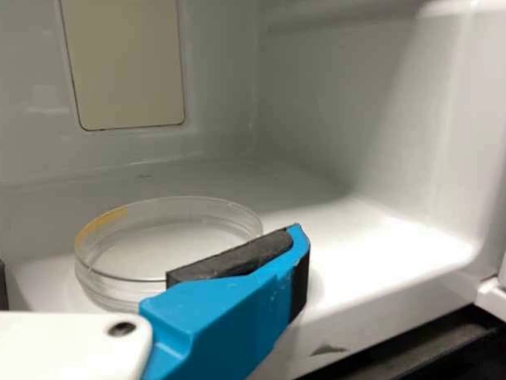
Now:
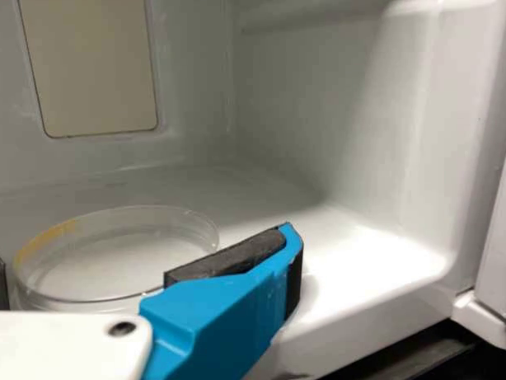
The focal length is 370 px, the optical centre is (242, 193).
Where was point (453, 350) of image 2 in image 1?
[475, 334]
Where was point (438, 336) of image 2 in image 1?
[462, 321]
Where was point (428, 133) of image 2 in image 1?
[459, 127]
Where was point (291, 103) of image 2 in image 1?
[318, 99]
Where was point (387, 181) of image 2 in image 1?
[416, 174]
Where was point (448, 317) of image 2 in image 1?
[472, 303]
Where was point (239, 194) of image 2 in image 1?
[266, 187]
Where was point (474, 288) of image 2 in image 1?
[498, 274]
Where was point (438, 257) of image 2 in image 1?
[465, 245]
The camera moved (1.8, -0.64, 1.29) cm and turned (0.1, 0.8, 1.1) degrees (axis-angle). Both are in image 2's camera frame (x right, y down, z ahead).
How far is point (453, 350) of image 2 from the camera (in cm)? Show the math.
Same point in image 1: (475, 334)
Lens distortion: small
With the camera's turn undone = (475, 334) rotated by (-0.1, -0.8, -1.1) degrees = (471, 329)
Parallax in y = 329 - 350 = -21 px
Pixels from centre = 329 - 193 = 136 px
Depth = (focal length * move down - pixels from centre * move ahead) / parallax = (370 * (-0.64) - 136 * 1.29) / (-21) = (-236.8 - 175.44) / (-21) = -412.24 / (-21) = 19.6 cm
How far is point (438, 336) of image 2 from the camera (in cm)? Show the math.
Same point in image 1: (462, 321)
Lens distortion: small
With the camera's turn undone = (462, 321) rotated by (-0.1, -0.8, -1.1) degrees = (458, 317)
Parallax in x = 458 - 438 = 20 px
Pixels from centre = 458 - 242 = 216 px
Depth = (focal length * move right - pixels from centre * move ahead) / parallax = (370 * 1.8 - 216 * 1.29) / 20 = (666 - 278.64) / 20 = 387.36 / 20 = 19.4 cm
